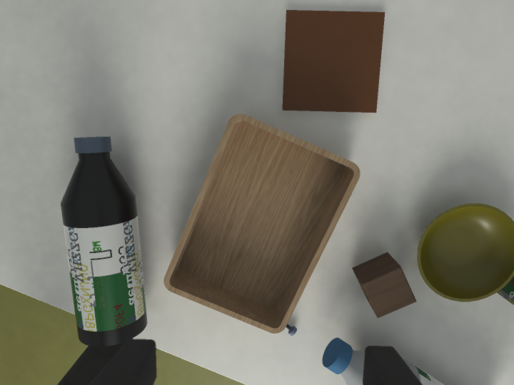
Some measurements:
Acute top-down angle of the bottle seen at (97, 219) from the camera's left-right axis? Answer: 88 deg
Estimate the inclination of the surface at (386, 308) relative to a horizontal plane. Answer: 0 deg
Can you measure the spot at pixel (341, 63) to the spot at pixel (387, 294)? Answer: 21.5 centimeters
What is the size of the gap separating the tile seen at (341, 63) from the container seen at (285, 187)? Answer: 1.7 centimeters
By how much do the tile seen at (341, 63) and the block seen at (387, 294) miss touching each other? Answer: 13.8 centimeters
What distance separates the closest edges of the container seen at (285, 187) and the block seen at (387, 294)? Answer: 4.6 centimeters
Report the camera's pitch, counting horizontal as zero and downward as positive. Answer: 79 deg
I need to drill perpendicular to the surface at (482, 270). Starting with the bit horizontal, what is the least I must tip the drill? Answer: 50 deg
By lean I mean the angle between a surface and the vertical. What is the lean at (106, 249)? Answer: 63 deg
